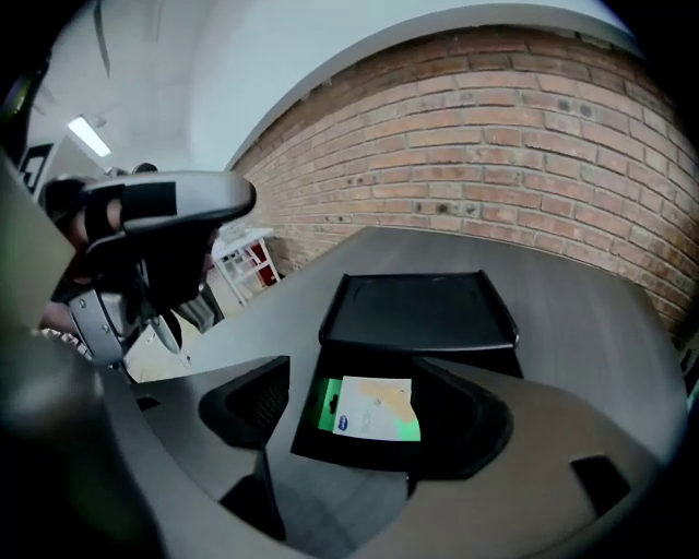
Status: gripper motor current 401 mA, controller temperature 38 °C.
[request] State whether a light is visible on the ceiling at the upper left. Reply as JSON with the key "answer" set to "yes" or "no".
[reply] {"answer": "yes"}
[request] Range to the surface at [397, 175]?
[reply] 21 in
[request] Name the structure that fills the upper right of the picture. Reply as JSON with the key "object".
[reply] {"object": "brick wall"}
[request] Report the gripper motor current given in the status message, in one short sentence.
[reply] The gripper motor current is 401 mA.
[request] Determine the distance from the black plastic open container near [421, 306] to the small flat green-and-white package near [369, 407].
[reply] 5 in
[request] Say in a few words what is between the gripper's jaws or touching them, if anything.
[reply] An open black container, with a flat package inside
